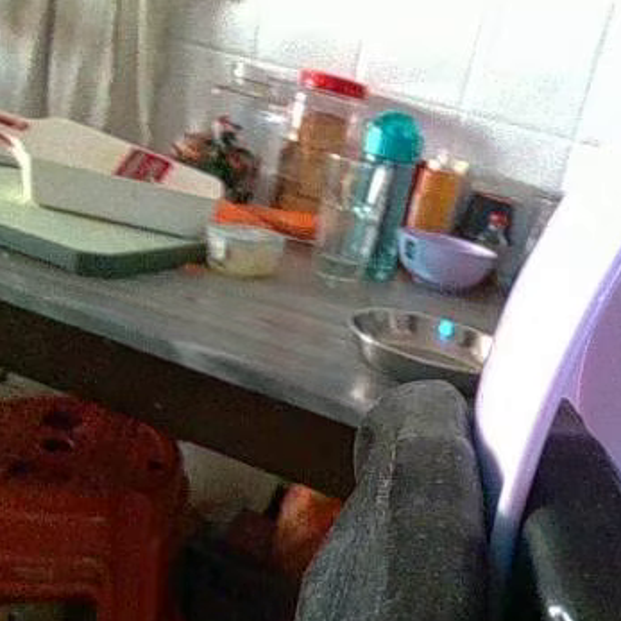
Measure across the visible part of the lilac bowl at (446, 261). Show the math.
Real size ~ 12.8 cm
Endpoints: (399, 252), (490, 271)
Size in the image = sqrt((490 - 399)**2 + (271 - 252)**2) = 93 px
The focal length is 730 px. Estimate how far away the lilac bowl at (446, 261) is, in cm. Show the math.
Depth = focal length * real size / size in the image = 730 * 12.8 / 93 = 100.5 cm
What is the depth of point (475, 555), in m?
0.061
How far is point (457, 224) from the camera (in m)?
1.129
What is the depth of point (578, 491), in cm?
6.7
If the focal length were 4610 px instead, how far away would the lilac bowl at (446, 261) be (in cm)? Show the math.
Depth = focal length * real size / size in the image = 4610 * 12.8 / 93 = 634.5 cm
